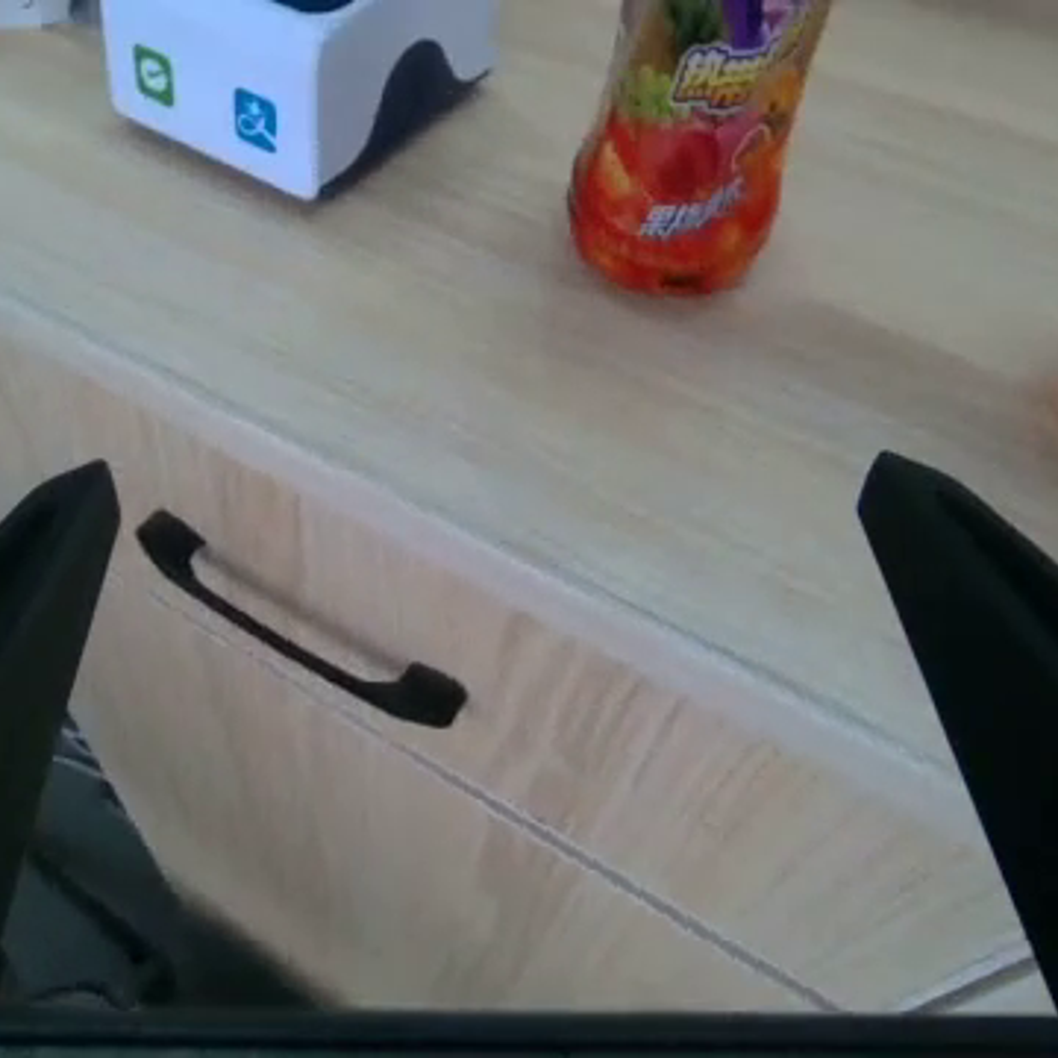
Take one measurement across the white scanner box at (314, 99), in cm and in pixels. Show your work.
Actual size ~ 12.4 cm
Edge pixels: (113, 99), (456, 99)
Size in pixels = 456 - 113 = 343 px
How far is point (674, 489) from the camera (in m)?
0.272
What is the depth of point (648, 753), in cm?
26.8
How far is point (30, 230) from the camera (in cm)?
33.4
